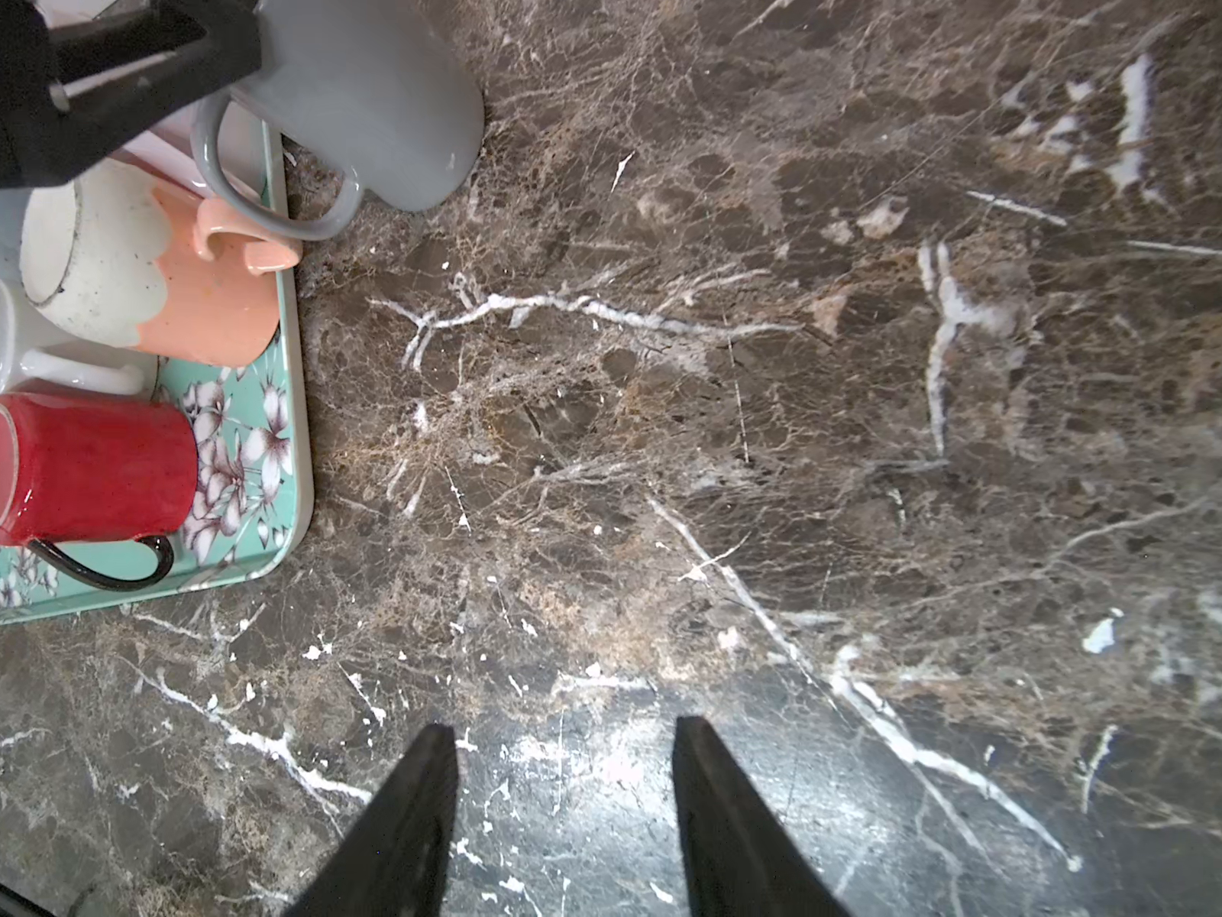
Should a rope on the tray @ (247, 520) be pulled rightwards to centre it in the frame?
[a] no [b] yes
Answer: b
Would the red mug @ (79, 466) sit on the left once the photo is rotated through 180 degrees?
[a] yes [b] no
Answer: b
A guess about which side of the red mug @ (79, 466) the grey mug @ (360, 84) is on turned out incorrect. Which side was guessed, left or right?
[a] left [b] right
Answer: a
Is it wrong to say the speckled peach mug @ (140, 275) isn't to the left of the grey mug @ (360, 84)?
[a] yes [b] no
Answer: a
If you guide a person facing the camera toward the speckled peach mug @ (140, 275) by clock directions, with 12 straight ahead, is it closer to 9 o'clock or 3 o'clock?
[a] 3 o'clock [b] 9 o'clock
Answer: a
